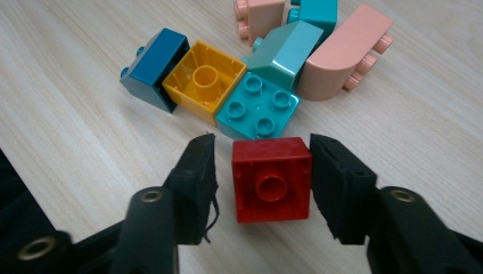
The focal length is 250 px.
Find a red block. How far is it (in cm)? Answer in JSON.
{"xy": [270, 161], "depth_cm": 8.6}
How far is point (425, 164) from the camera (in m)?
0.130
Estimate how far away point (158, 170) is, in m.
0.133
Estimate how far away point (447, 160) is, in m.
0.130
